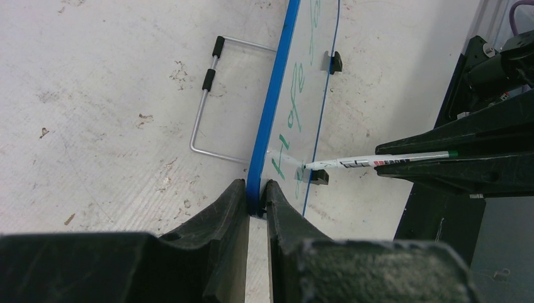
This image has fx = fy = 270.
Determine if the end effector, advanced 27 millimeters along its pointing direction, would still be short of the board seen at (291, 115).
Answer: yes
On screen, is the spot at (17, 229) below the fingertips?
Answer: yes
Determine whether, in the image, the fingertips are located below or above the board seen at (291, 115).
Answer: below
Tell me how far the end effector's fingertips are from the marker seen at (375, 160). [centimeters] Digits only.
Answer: 14.3
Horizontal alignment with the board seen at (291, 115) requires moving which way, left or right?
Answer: right
